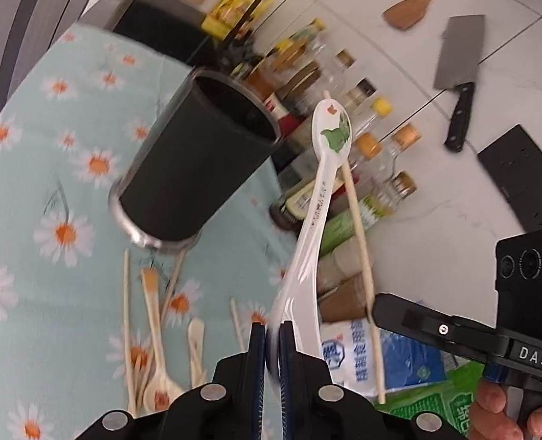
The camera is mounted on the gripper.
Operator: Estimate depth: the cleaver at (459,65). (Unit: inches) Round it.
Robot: 16 in
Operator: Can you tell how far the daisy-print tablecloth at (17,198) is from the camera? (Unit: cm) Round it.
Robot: 23 cm
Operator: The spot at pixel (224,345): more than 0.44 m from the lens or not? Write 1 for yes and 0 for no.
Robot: 0
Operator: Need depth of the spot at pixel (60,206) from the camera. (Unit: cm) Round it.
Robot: 27 cm
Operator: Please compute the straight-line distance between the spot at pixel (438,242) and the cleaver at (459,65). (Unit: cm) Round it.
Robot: 31 cm
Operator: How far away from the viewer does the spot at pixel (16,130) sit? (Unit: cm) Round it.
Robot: 27 cm
